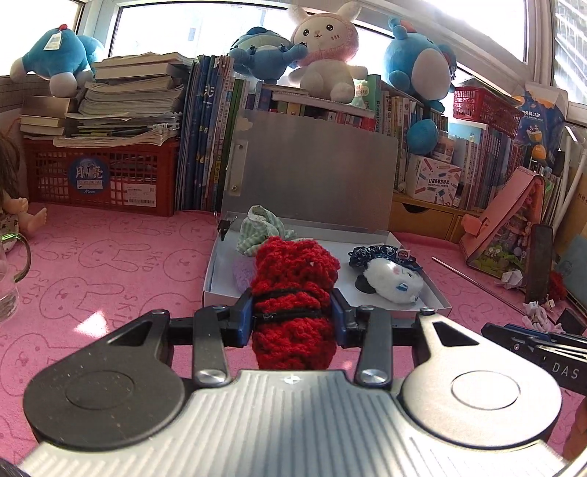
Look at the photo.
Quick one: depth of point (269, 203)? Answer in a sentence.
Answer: I'd say 48.8 cm.
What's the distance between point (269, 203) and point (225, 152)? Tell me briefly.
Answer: roughly 12.6 cm
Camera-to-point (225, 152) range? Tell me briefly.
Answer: Looks like 48.5 cm.
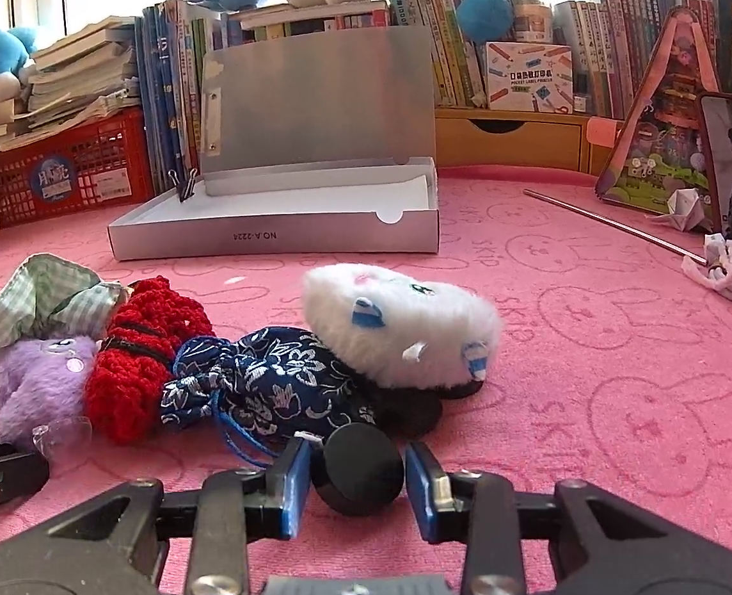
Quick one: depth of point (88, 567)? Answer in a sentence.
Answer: I'd say 5.1 cm.
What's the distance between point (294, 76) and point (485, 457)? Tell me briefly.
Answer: roughly 56.3 cm
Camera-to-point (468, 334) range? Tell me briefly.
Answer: Looks like 18.7 cm.
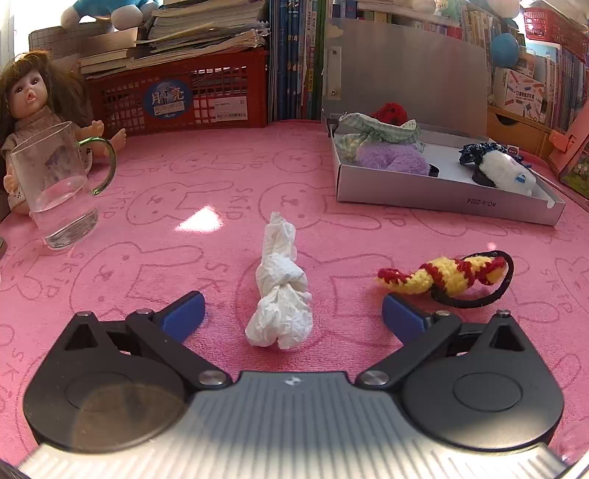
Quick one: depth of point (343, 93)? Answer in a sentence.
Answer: I'd say 41.7 cm.
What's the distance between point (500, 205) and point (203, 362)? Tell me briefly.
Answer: roughly 29.3 cm
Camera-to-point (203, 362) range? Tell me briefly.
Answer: Looks like 6.7 cm.
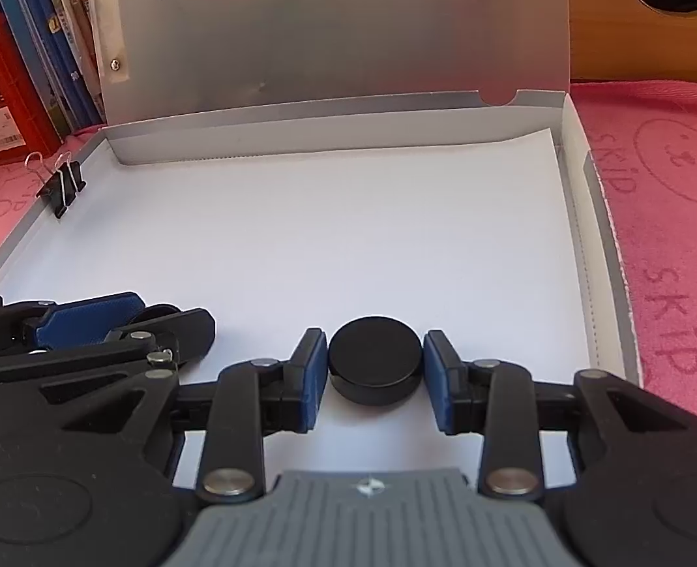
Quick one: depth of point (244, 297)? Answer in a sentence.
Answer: I'd say 21.4 cm.
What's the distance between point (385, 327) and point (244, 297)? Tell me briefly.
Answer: roughly 7.4 cm
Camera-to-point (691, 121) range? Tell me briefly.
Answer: Looks like 23.9 cm.
